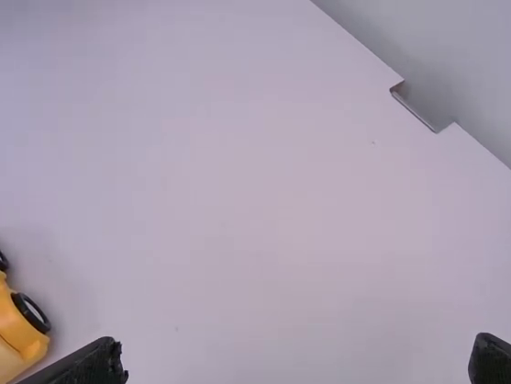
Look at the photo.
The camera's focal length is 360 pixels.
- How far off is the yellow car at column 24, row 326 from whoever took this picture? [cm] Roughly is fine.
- 19 cm
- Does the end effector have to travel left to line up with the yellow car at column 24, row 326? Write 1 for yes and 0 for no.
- 1
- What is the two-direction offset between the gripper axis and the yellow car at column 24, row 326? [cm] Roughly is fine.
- 14 cm to the left, 6 cm down
